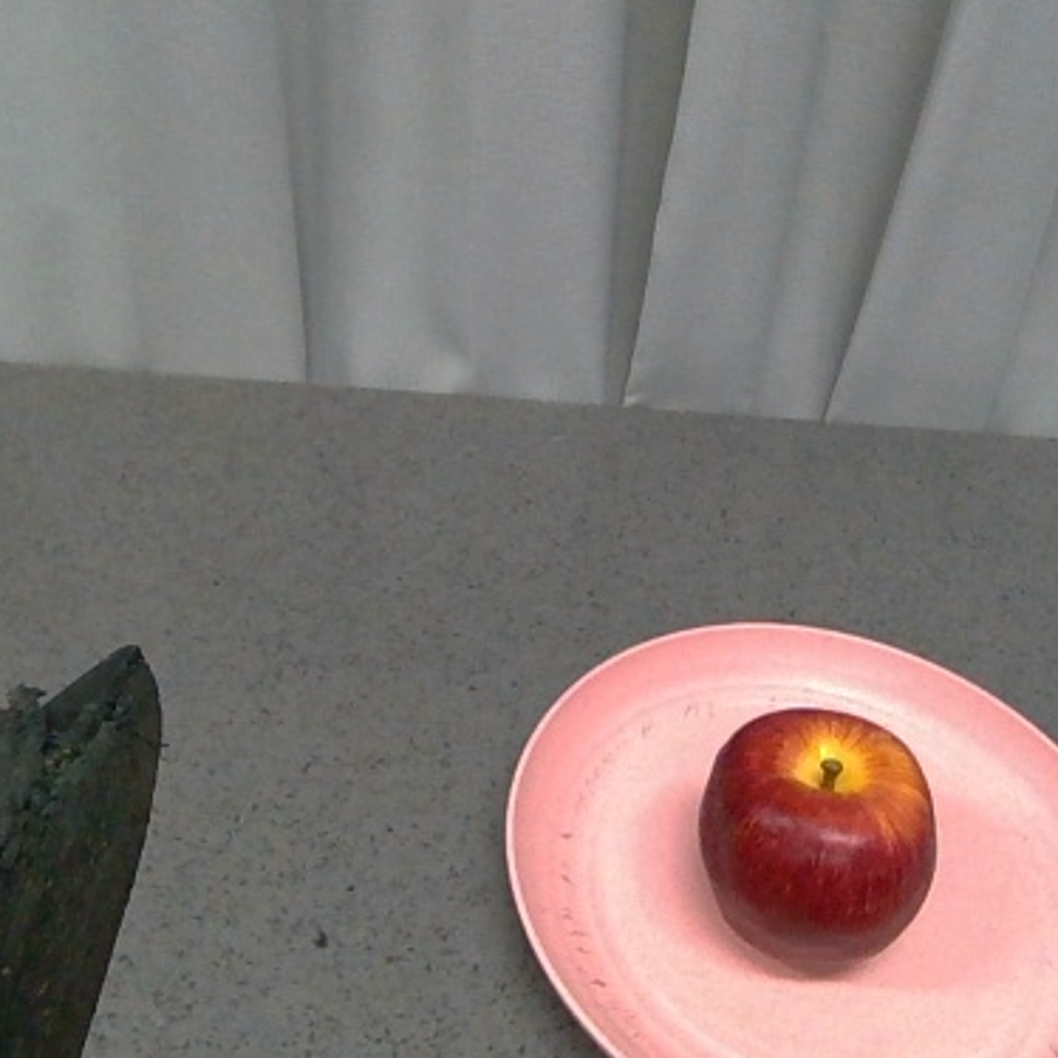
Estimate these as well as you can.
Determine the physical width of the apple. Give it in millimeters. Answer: 74 mm
